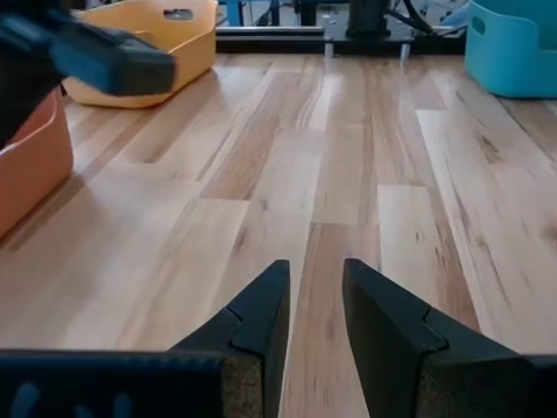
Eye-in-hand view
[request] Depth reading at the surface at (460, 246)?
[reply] 21.9 centimetres
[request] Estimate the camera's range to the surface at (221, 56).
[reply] 56.3 centimetres
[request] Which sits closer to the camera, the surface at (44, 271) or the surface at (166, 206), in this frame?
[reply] The surface at (44, 271)
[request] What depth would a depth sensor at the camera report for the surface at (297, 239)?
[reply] 23.0 centimetres
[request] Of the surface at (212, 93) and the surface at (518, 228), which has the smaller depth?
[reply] The surface at (518, 228)
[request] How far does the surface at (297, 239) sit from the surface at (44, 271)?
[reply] 14.9 centimetres
